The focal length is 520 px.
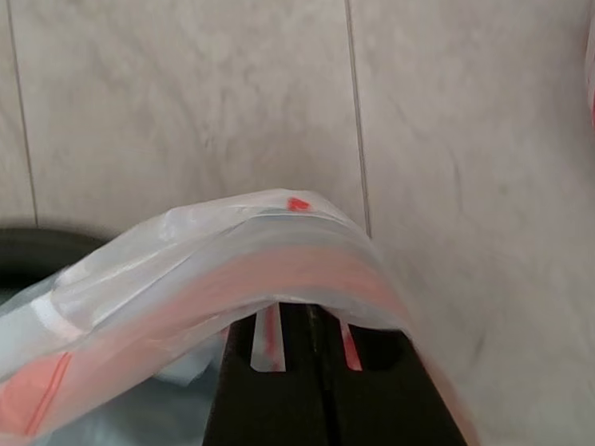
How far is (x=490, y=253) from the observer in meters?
0.366

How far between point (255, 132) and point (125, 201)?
128 mm

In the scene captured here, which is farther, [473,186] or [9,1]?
[9,1]

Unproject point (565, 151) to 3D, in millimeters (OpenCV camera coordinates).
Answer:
(173, -46, 347)

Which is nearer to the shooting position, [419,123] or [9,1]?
[419,123]

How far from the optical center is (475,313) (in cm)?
37.3

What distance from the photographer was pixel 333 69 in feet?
1.236

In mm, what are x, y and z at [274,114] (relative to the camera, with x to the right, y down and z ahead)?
(-18, -82, 389)

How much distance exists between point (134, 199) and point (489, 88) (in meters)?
0.282

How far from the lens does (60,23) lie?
43.7 cm

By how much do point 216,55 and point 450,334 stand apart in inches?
10.85

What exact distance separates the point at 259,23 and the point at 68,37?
17.7 cm

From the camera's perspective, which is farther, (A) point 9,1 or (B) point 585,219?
(A) point 9,1

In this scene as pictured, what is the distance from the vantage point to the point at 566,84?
33.9 centimetres

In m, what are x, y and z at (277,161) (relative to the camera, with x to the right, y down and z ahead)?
(-0.016, -0.046, 0.388)

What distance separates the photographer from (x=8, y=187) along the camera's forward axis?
45.6 centimetres

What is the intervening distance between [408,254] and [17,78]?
37.4 centimetres

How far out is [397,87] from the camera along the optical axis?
36.5 cm

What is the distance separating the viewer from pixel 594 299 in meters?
0.357

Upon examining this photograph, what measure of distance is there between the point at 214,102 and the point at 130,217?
12.0 centimetres

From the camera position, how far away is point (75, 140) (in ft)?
1.432
